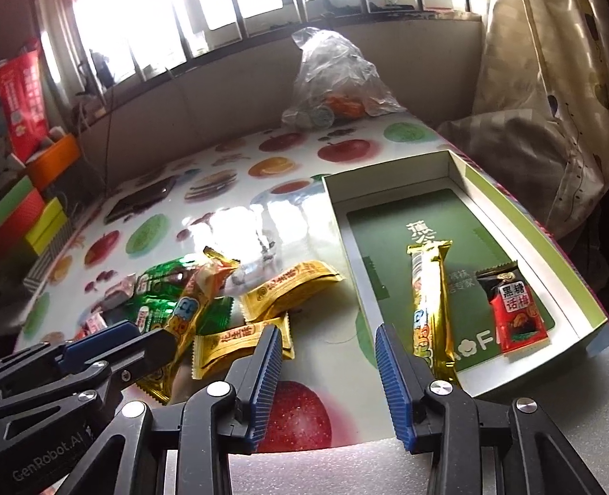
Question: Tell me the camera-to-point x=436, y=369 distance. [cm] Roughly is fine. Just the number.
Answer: 14

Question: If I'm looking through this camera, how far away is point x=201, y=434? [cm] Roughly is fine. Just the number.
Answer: 6

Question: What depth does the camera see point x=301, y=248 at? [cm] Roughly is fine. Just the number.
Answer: 28

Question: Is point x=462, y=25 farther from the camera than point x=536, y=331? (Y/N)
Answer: Y

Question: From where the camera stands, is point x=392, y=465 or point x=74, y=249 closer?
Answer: point x=392, y=465

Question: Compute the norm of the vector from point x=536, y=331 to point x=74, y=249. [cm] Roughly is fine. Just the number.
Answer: 70

